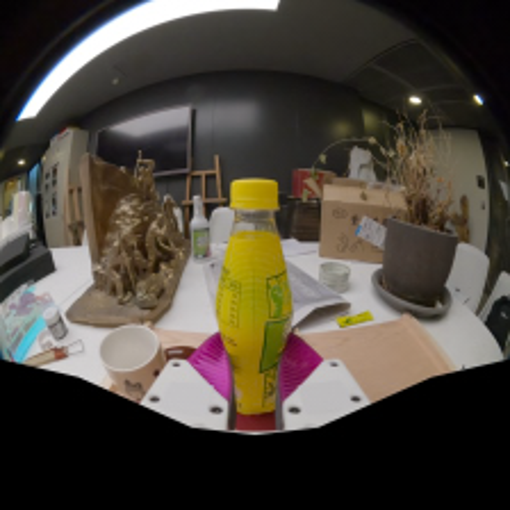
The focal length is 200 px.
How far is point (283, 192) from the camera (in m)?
2.231
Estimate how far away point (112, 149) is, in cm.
180.8
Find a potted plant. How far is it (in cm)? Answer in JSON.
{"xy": [417, 256], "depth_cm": 31.9}
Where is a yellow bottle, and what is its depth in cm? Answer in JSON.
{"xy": [253, 299], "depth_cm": 10.1}
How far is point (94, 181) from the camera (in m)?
0.357
